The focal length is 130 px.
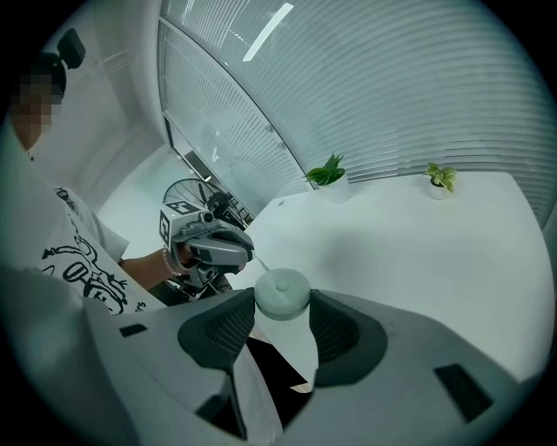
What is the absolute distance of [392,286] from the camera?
19.0 cm

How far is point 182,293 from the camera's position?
1945 mm

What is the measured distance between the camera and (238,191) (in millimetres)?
1419

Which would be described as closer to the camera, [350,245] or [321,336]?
[321,336]

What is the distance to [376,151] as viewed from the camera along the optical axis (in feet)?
1.193

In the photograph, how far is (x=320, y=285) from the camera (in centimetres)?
30.0

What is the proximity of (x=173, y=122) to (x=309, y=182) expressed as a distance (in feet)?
5.827

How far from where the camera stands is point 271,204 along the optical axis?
0.942 metres

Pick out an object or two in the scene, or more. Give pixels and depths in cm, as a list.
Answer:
- round pale-green tape measure [281, 293]: 10.8 cm

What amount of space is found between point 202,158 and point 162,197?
131.4 cm

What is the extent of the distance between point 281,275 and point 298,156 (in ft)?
2.070

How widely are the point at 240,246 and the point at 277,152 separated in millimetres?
635

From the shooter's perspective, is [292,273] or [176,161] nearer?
[292,273]

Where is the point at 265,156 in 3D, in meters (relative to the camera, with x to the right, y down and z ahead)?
(-0.080, -0.408, 0.735)

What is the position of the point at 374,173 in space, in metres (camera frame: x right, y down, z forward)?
(0.374, -0.197, 0.427)

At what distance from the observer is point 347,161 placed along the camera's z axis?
473 mm

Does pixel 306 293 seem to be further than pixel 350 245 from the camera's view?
No

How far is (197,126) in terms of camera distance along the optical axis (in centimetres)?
89.9
